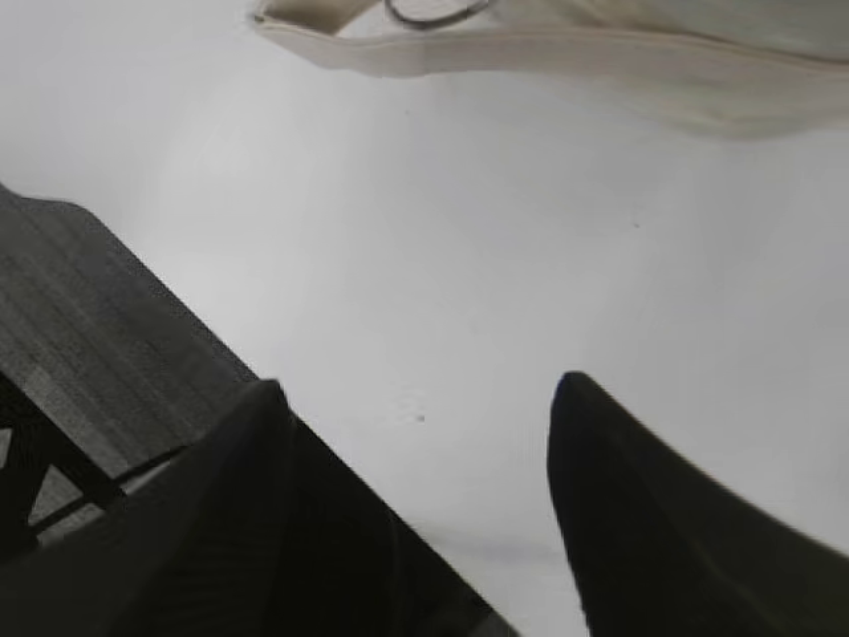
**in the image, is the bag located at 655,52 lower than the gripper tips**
No.

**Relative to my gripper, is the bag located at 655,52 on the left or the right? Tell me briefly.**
Right, no doubt.

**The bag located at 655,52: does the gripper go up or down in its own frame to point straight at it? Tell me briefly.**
It's up.

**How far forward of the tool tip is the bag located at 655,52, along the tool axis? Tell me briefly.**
Looks like 12.2 cm.

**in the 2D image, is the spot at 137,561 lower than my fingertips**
Yes.

